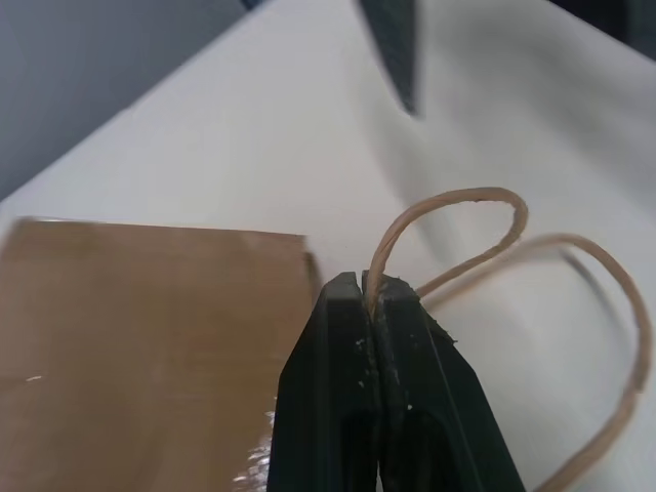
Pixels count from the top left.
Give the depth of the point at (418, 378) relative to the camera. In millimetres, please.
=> About 62 millimetres
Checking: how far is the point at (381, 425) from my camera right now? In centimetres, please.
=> About 6 centimetres
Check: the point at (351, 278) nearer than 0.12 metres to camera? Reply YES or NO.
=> YES
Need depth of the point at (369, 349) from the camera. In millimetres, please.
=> About 66 millimetres
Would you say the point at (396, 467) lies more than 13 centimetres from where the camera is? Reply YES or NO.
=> NO
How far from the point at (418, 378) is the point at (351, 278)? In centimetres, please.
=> About 3 centimetres
